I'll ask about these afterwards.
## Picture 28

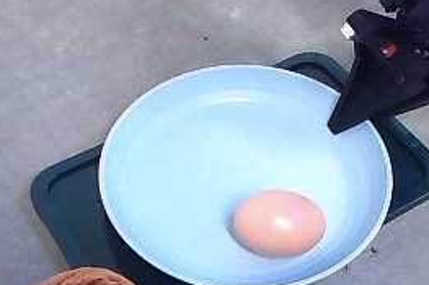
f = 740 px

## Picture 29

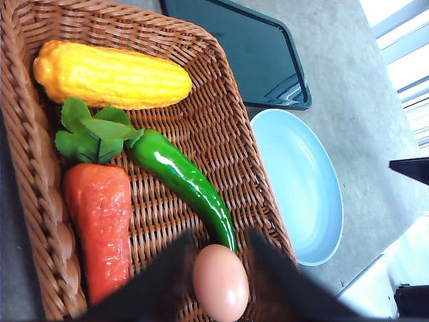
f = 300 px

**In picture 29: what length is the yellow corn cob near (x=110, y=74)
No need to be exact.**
13 cm.

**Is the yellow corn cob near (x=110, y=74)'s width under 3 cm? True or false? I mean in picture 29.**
false

